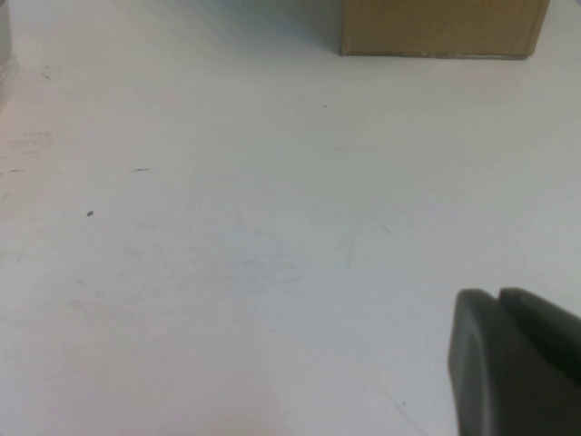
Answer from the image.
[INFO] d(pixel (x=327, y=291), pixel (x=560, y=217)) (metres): 0.146
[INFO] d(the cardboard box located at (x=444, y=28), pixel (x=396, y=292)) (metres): 0.258
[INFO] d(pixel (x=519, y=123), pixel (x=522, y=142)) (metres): 0.023
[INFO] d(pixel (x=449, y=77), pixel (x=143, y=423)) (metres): 0.337
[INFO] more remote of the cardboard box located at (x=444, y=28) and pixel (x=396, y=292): cardboard box located at (x=444, y=28)
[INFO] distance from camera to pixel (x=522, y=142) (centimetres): 37.0
